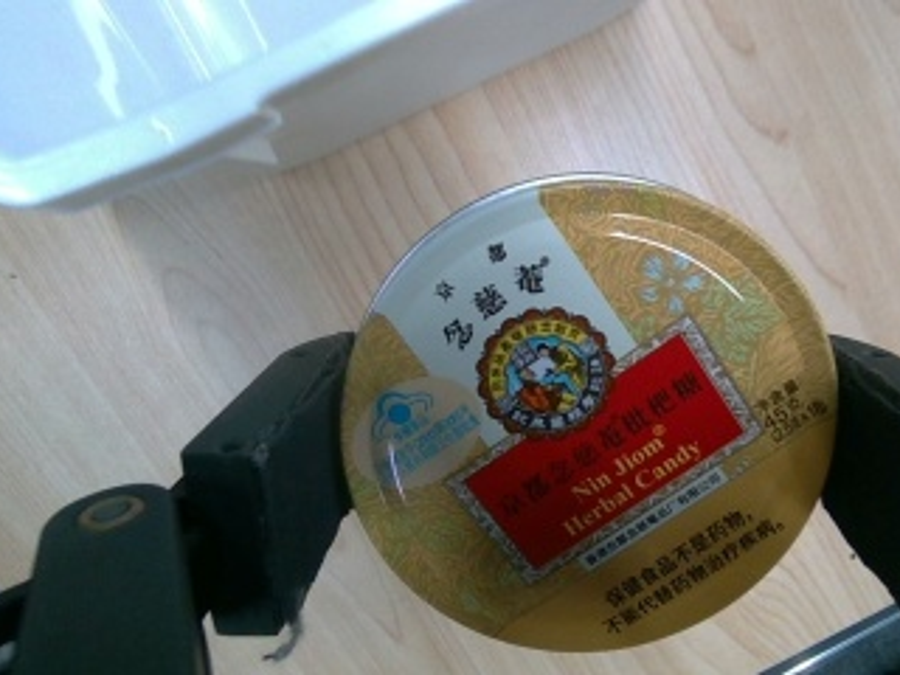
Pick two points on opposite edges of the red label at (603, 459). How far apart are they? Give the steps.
Physical span ~ 3.5 cm
Edge pixels: (502, 530), (724, 376)
Span in the image = sqrt((724 - 502)**2 + (530 - 376)**2) = 270 px
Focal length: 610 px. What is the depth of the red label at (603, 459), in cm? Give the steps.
Depth = focal length * physical span / span in the image = 610 * 3.5 / 270 = 7.9 cm
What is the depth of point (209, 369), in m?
0.225
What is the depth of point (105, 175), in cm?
9.5
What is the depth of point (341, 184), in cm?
21.6
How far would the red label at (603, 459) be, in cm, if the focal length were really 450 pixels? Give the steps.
Depth = focal length * physical span / span in the image = 450 * 3.5 / 270 = 5.8 cm
